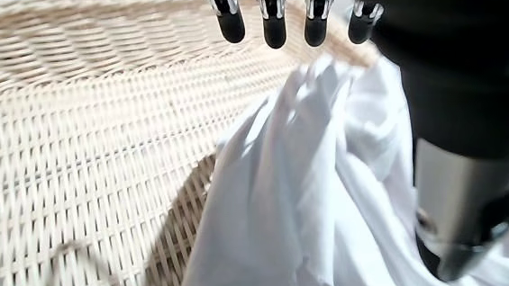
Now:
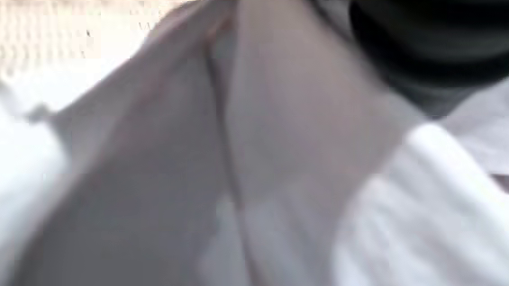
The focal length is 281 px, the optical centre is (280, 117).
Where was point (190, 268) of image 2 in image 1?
out of view
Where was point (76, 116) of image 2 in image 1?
[217, 241]
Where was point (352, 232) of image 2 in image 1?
out of view
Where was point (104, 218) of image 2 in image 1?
out of view
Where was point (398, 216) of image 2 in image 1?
out of view
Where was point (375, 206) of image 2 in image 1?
out of view
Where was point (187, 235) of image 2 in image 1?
out of view
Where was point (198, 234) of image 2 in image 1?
out of view
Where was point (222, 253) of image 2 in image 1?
out of view
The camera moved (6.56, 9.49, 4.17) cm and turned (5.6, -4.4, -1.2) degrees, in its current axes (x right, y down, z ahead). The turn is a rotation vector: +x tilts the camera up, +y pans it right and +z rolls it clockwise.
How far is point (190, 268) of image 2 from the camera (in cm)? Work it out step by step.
In image 1: out of view, so can't triangulate
Depth ≈ 10.6 cm
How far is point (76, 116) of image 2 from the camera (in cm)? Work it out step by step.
In image 1: (217, 241)
Lens distortion: small
With the camera's turn undone = (217, 241) rotated by (-5.6, 4.4, 1.2) degrees = (234, 272)
Shift in x = 234 - 76 = 158 px
Pixels from centre = 234 - 280 = -46 px
Depth = (focal length · move right - pixels from centre · move ahead) / shift = (281 · 6.56 - (-46) · 4.17) / 158 = (1843.36 - (-191.82)) / 158 = 2035.18 / 158 = 12.9 cm
